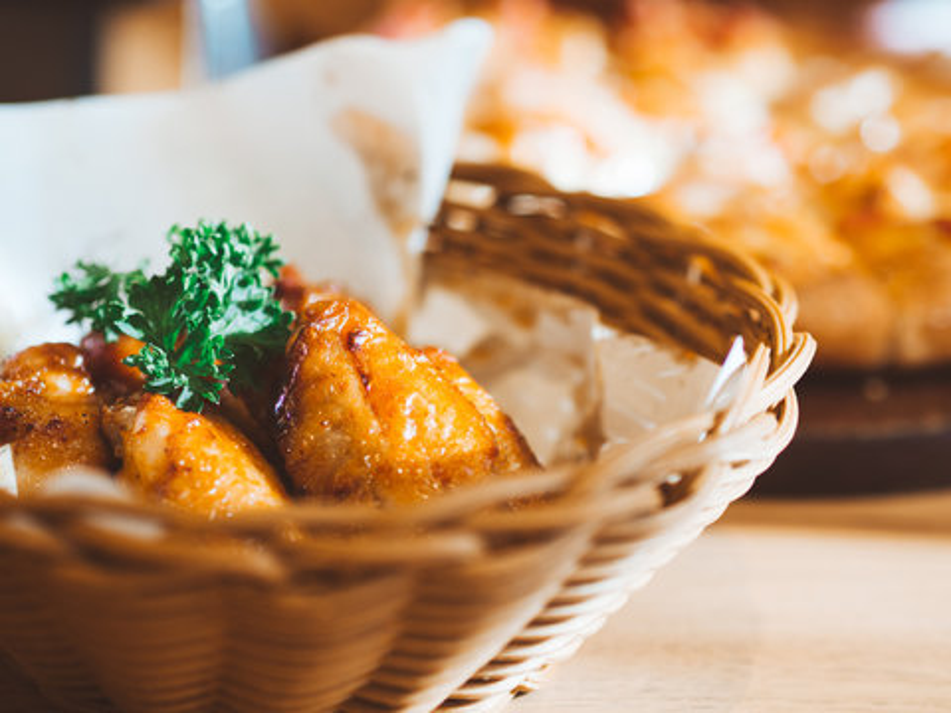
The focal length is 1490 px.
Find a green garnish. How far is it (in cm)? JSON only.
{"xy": [189, 311], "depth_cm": 36.7}
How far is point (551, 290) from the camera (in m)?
0.48
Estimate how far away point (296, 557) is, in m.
0.28
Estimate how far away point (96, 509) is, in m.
0.28
